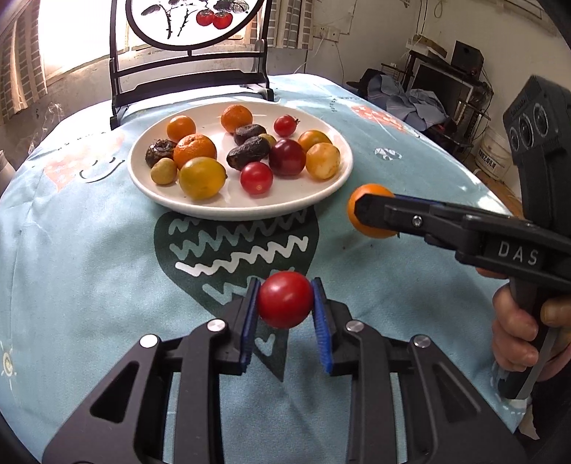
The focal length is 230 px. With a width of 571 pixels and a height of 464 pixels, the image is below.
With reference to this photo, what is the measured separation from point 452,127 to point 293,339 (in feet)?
4.011

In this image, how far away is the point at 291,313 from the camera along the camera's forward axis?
0.100 meters

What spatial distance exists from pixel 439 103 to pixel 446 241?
1421mm

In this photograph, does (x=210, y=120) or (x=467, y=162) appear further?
(x=467, y=162)

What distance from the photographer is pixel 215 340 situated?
71 millimetres

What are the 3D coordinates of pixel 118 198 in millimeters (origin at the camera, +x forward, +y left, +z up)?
(186, 174, 34)

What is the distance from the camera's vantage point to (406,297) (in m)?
0.160

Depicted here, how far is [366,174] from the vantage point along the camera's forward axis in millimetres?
261

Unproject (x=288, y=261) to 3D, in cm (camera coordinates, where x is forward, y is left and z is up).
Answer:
(17.4, -0.3, -2.3)

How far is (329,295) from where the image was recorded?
6.20 inches

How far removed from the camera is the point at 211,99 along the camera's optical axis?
1.271 ft

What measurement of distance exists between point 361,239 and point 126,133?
0.373 meters

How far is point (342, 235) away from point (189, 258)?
13.1cm

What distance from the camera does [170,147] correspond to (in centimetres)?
21.4

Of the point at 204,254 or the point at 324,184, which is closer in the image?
the point at 204,254

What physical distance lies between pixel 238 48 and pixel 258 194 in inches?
41.95

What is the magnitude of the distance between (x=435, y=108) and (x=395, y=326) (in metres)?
1.256

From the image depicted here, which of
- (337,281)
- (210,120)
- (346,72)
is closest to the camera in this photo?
(337,281)

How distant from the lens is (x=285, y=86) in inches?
20.25

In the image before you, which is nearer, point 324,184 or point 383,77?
point 324,184

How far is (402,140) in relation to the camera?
356 mm

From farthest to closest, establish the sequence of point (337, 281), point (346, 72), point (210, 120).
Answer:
point (346, 72), point (210, 120), point (337, 281)

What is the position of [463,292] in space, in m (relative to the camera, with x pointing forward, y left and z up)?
(0.160, -0.169, -0.059)
